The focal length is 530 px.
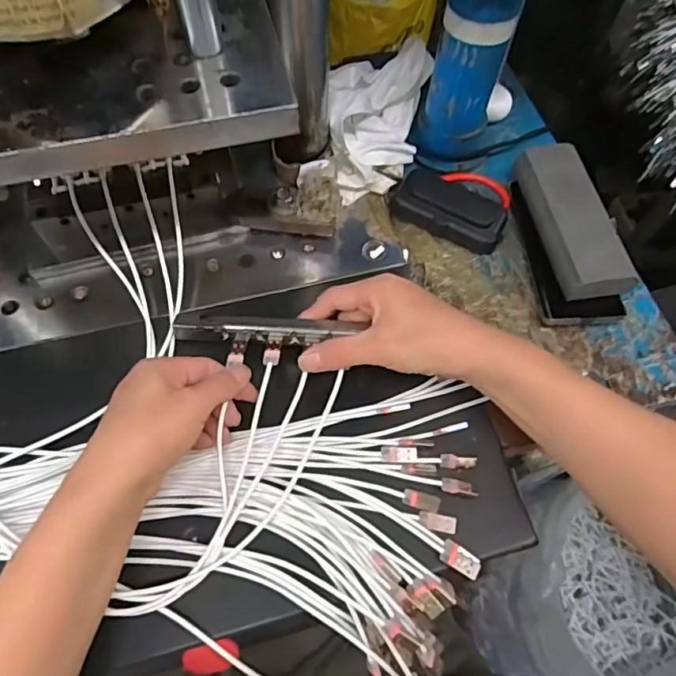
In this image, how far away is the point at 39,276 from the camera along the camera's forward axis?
480mm

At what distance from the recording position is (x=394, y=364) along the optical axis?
39.7 cm

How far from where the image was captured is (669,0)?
28.27 inches

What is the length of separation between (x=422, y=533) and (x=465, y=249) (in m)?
0.263

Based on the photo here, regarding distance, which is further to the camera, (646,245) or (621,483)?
(646,245)

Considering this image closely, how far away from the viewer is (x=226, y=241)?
1.646 ft

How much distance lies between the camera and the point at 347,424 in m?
0.419

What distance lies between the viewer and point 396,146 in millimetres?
530

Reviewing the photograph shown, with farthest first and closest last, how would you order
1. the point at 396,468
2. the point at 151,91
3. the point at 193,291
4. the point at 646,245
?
the point at 646,245 → the point at 193,291 → the point at 396,468 → the point at 151,91

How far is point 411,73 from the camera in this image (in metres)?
0.526

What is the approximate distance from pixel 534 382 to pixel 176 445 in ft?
0.790

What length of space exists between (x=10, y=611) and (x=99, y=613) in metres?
0.057

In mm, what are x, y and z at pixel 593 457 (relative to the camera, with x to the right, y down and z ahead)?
(171, 80, 358)

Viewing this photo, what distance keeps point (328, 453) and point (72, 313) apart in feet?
0.855

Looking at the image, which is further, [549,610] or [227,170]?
[549,610]

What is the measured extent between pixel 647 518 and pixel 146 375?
34.5 centimetres

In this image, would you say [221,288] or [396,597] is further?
[221,288]

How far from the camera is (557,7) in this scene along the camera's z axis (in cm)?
158.8

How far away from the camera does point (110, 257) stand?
1.497 ft

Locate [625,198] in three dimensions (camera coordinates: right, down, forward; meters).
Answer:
(0.877, -0.426, 1.634)

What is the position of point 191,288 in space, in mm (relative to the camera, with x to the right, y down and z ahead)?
(-139, -47, 507)

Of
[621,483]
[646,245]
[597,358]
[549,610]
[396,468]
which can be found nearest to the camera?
[621,483]

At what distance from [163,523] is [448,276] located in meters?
0.317
